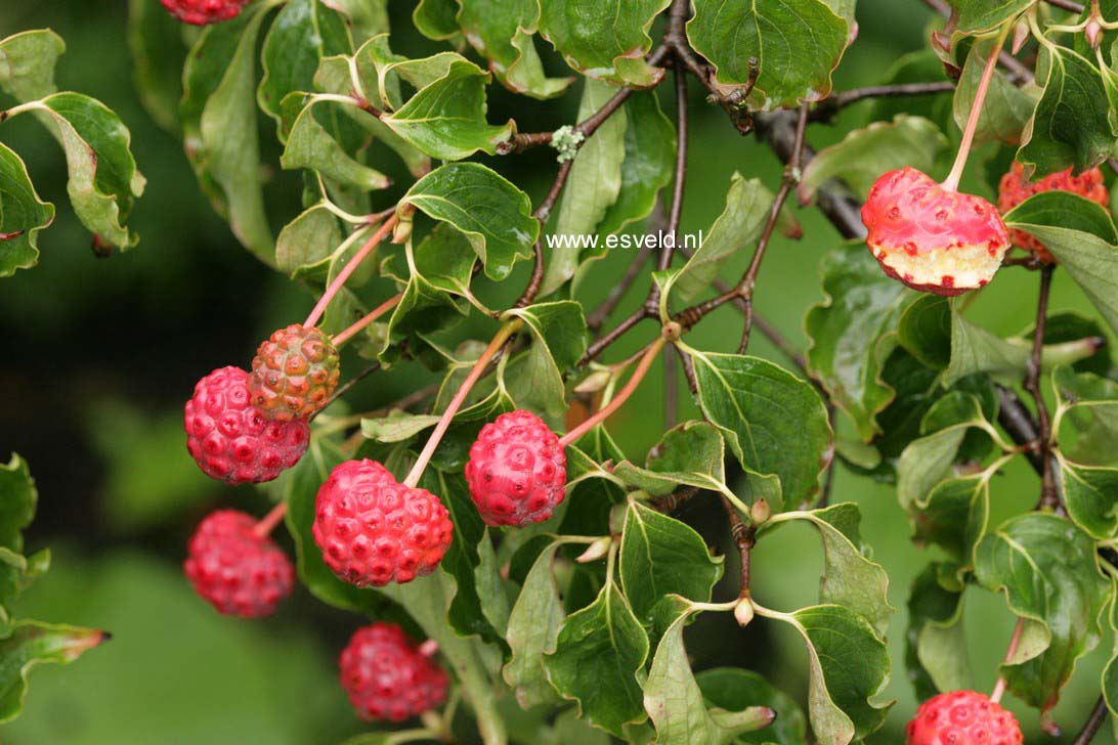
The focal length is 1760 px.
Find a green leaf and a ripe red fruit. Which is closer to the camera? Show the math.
Green leaf: at (587, 187), depth ≈ 32.2 cm
Ripe red fruit: at (933, 233), depth ≈ 27.7 cm
Compare the depths: 27.7 < 32.2
Closer: ripe red fruit
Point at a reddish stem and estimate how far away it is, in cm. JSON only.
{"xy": [460, 399], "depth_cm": 28.9}
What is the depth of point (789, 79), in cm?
29.6
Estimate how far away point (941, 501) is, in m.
0.330
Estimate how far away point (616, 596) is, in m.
0.292
